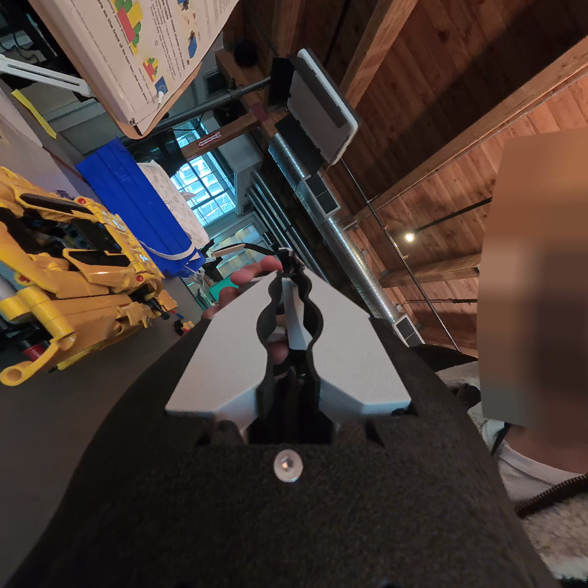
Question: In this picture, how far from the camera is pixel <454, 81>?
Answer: 2.208 m

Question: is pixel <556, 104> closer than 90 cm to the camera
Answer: no

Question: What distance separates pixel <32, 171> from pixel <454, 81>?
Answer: 3.134 m

